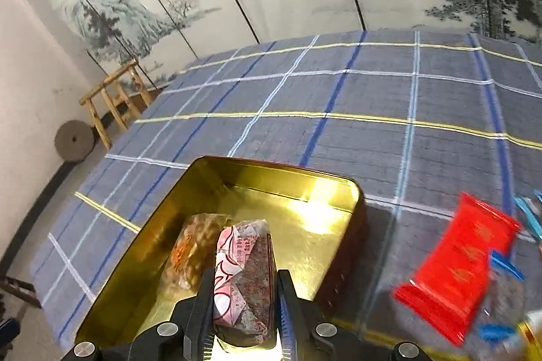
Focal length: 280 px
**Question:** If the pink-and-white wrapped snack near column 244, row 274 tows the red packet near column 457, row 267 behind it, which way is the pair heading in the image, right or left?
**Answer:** left

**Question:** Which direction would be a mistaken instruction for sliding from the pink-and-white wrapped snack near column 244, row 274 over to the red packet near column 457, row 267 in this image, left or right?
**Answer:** left

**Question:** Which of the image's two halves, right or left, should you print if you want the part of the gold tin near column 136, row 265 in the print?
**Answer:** left

